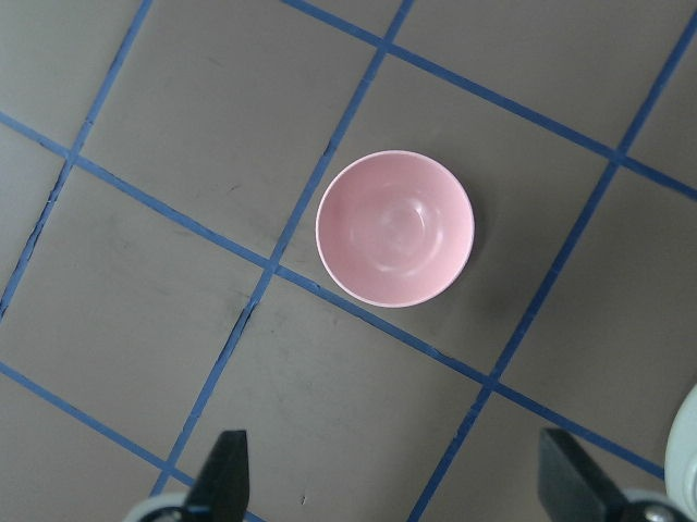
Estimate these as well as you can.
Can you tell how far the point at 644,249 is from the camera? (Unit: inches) 17.9
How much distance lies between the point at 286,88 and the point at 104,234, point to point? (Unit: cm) 24.2
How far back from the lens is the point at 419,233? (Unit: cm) 47.2
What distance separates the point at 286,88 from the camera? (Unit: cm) 49.4
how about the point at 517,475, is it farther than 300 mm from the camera yes
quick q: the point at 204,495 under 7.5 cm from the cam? no
